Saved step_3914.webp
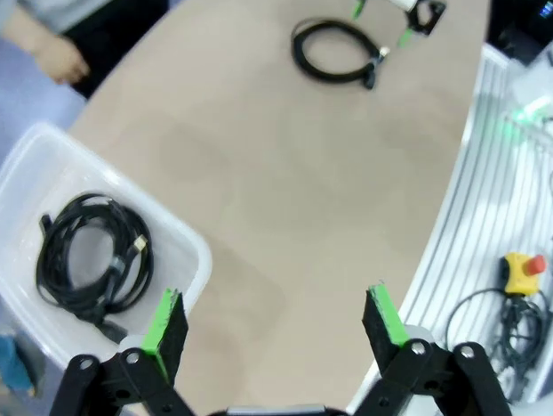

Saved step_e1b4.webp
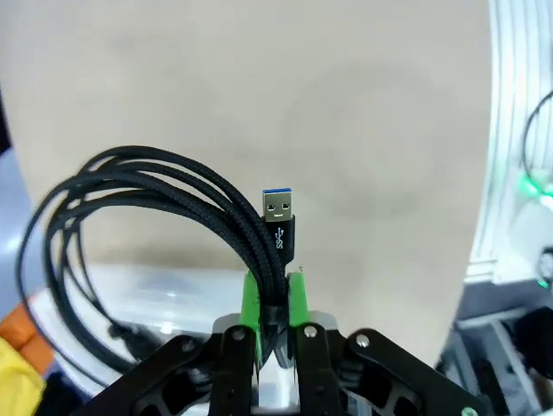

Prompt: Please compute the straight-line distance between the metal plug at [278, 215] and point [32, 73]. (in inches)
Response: 14.9

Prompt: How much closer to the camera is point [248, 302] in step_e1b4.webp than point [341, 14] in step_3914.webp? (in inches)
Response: 16.3

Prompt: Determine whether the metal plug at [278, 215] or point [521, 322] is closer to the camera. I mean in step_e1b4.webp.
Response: metal plug at [278, 215]

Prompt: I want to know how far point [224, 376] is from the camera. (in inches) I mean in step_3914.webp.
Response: 14.8

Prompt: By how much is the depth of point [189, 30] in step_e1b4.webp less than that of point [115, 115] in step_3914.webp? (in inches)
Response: 8.0

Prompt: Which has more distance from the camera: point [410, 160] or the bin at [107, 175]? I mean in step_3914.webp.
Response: point [410, 160]

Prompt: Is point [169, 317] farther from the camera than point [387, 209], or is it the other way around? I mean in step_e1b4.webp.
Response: point [387, 209]

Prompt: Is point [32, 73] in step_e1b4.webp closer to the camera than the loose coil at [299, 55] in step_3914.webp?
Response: Yep.

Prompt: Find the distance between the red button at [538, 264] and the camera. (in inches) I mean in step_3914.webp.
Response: 18.1

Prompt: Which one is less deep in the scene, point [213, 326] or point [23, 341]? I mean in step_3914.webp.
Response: point [213, 326]

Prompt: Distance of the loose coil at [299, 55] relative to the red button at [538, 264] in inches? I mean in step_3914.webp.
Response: 22.9

